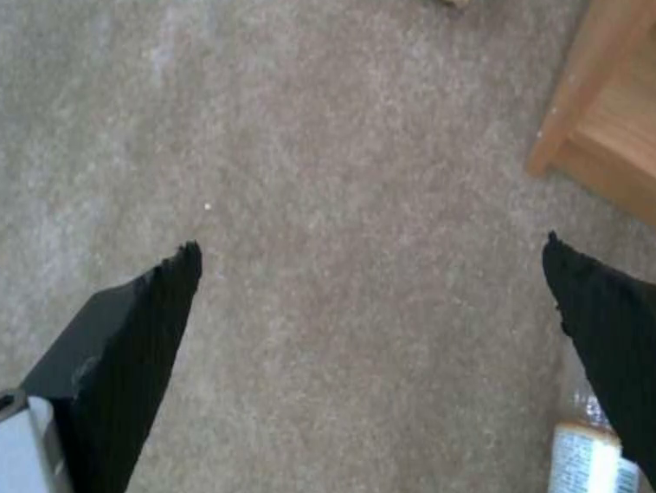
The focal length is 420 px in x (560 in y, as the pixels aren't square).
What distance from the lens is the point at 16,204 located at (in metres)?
0.420

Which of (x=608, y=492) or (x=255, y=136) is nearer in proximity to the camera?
(x=608, y=492)

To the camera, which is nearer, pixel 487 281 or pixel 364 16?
pixel 487 281

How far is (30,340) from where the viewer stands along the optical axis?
0.393m

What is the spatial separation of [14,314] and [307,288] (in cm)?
27.6

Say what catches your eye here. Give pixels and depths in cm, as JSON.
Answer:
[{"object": "small bottle", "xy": [590, 476], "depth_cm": 27.4}]

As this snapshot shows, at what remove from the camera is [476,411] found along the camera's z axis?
1.103ft

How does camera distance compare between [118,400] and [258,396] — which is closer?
[118,400]

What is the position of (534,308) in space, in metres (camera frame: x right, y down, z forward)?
(0.173, 0.039, 0.347)

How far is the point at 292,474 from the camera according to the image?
0.342 meters

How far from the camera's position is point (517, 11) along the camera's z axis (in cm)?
40.1

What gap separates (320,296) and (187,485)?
162mm

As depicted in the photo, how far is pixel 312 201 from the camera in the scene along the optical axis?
1.267 ft

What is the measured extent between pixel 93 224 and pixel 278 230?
0.179 m

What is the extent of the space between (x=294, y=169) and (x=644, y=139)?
0.275 meters

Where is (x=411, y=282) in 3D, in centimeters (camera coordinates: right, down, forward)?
(7.2, 2.3, 36.2)

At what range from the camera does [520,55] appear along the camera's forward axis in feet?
1.288

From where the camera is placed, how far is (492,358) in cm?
34.3
